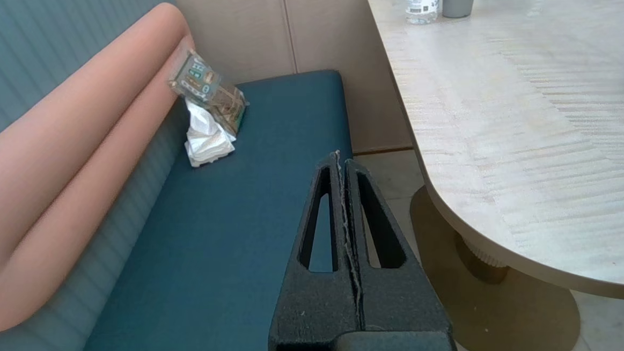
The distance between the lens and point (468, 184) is 381 millimetres.
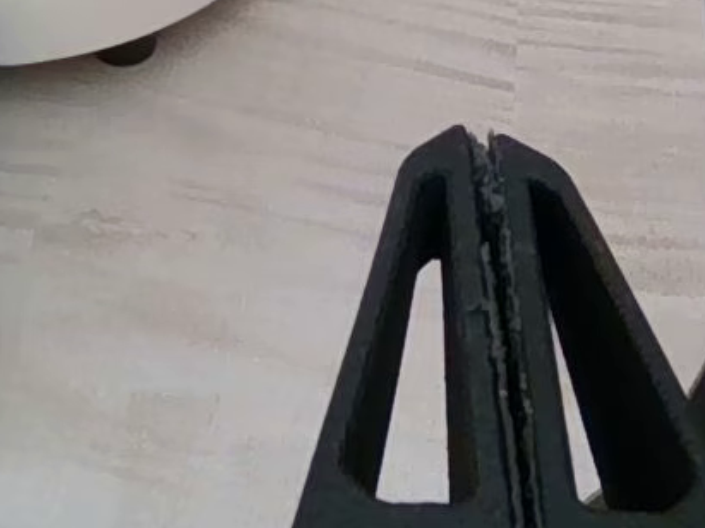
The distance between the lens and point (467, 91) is 339 millimetres.
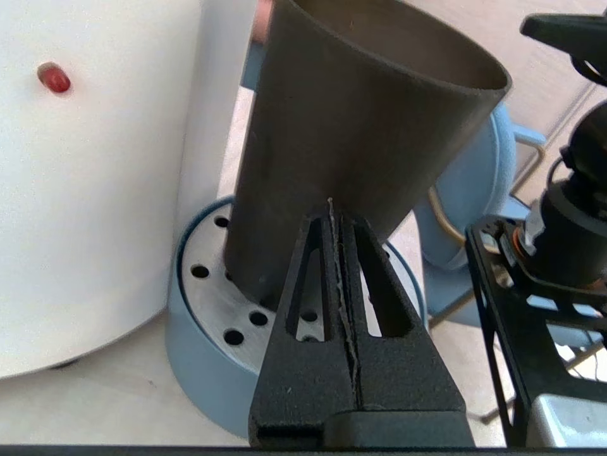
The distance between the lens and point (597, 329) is 372 millimetres.
